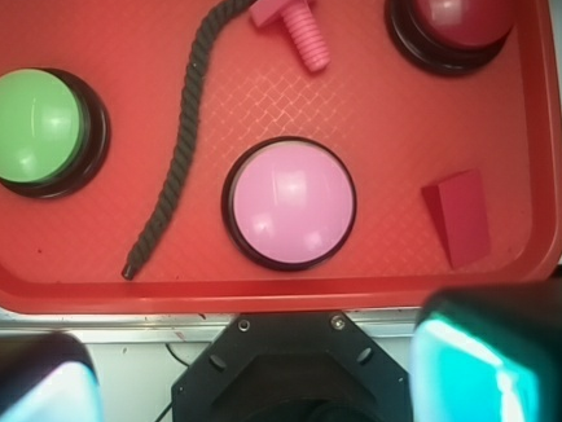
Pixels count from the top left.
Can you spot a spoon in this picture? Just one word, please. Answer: No
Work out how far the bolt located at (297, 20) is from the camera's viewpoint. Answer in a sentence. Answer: From where the picture was taken, the bolt located at (297, 20) is about 269 mm away.
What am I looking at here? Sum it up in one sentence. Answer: A red tray seen from above holds green, pink and red dome buttons with black bases, a dark rope, a pink bolt and a red wedge-shaped block, with parts of a black gripper at the bottom.
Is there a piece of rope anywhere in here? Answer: Yes, a dark one.
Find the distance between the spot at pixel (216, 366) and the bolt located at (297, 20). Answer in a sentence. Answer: As the crow flies, the spot at pixel (216, 366) to the bolt located at (297, 20) is 229 mm.
